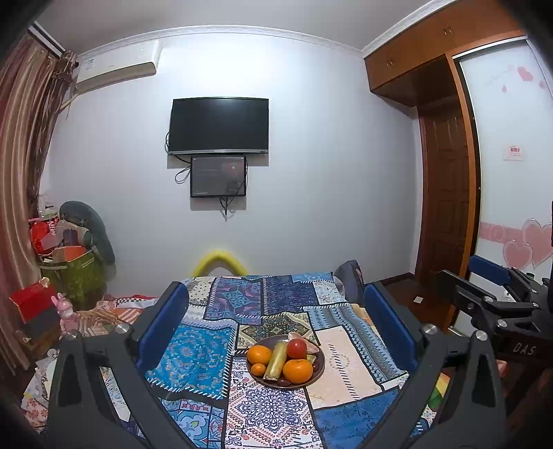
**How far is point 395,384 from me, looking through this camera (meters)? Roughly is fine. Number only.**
0.3

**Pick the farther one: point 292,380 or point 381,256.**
point 381,256

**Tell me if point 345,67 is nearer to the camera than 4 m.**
yes

